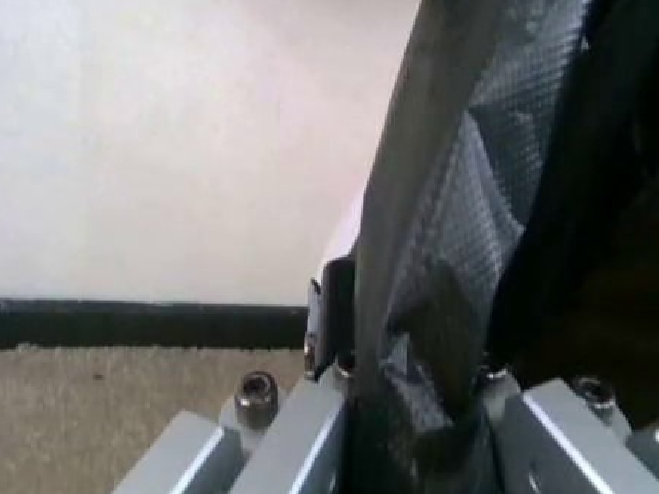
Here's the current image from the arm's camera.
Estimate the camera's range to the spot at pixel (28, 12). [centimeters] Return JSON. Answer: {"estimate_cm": 34.1}
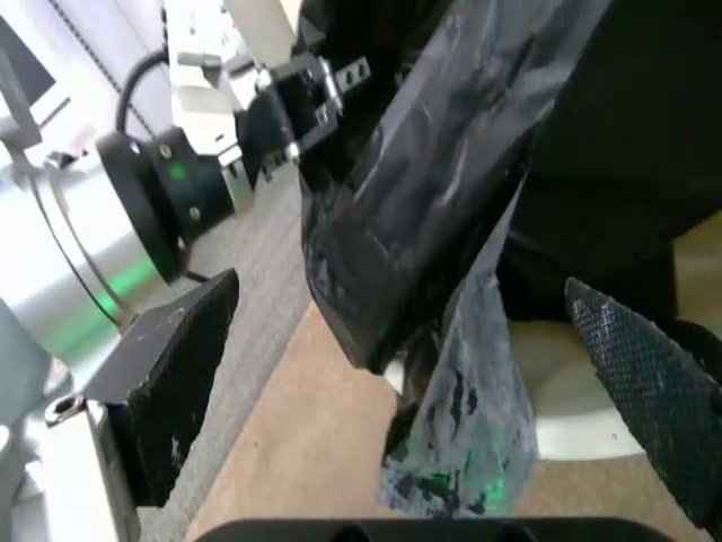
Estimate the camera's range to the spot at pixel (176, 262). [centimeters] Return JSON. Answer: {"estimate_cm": 22.0}
